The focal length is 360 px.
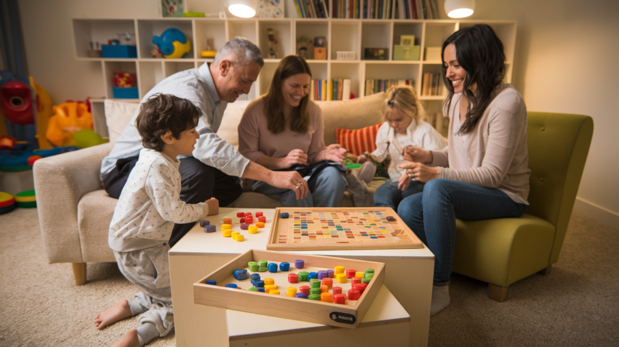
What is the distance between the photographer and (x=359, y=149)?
7.30ft

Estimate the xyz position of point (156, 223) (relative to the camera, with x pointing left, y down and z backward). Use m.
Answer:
(0.50, 0.16, -1.20)

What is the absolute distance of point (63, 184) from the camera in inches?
59.1

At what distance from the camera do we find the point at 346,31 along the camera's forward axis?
3666mm

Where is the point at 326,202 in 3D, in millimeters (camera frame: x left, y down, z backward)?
(-78, 135, -1713)

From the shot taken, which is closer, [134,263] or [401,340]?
[401,340]

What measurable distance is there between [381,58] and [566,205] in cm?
244

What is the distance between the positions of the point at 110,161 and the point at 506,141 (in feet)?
5.41

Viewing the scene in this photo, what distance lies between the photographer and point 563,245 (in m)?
2.02

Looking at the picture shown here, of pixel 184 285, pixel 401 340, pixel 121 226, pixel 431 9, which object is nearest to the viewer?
pixel 401 340

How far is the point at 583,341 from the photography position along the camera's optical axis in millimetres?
1210

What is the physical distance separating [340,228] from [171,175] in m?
0.57

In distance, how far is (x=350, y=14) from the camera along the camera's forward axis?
3359mm

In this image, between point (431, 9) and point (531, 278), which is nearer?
point (531, 278)

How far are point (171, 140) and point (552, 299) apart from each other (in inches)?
62.1

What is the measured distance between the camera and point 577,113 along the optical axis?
275 cm

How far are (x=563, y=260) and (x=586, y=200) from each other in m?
1.14

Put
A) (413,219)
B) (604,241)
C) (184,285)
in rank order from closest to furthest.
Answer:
1. (184,285)
2. (413,219)
3. (604,241)

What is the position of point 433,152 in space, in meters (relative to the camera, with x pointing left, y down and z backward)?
(-0.59, -0.10, -1.74)

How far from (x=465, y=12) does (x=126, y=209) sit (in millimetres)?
2471

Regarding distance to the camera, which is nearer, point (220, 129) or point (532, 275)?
point (532, 275)

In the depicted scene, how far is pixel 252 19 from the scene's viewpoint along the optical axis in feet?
11.0

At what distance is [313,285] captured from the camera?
0.82m
